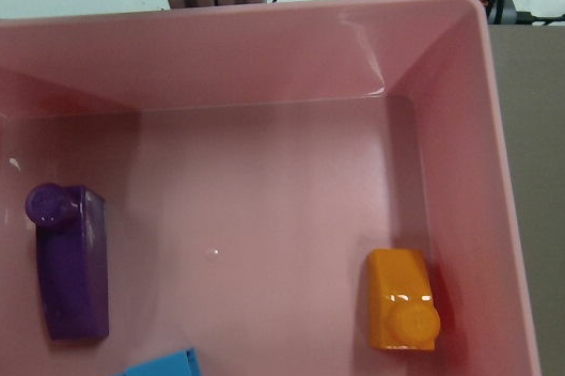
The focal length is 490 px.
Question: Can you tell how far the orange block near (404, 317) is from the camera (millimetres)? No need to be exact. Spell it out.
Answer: two hundred seventy-three millimetres

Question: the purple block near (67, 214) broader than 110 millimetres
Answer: no

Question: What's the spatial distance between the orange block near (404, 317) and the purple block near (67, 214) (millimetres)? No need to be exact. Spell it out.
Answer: two hundred five millimetres

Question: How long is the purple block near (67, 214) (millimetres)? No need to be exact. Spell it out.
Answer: ninety-five millimetres

